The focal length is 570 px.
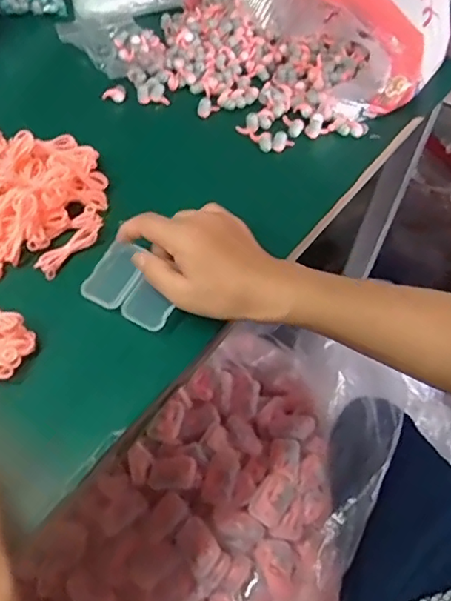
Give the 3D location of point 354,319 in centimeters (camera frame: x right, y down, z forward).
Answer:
(9.1, 1.2, 40.7)

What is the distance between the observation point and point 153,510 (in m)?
0.684

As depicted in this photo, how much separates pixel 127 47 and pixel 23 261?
30.4 cm

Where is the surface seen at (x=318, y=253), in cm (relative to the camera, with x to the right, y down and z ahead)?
(21.5, -11.1, 130.4)

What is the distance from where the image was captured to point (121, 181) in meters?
0.650

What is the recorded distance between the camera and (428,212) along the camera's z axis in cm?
128.3

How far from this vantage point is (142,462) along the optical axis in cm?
71.5

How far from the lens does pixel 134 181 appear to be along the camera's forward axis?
2.138 feet

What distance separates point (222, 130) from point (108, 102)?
129 millimetres

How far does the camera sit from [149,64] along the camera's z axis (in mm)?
619

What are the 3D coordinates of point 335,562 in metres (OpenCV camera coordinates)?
(0.100, 0.235, 0.552)

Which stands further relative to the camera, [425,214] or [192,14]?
[425,214]

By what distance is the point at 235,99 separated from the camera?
1.969ft

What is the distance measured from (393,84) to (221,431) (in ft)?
1.503

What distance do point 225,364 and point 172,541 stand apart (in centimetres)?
24.8

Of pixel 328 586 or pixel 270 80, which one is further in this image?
pixel 270 80

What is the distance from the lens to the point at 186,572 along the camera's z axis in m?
0.640

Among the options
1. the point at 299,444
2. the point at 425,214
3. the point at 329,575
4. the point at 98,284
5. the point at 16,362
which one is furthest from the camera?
the point at 425,214

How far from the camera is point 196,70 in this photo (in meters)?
0.617

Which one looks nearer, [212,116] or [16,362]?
[16,362]

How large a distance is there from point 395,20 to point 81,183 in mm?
374

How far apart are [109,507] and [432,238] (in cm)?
93.2

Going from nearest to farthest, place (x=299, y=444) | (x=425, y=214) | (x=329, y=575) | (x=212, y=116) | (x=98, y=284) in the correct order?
(x=98, y=284), (x=329, y=575), (x=212, y=116), (x=299, y=444), (x=425, y=214)
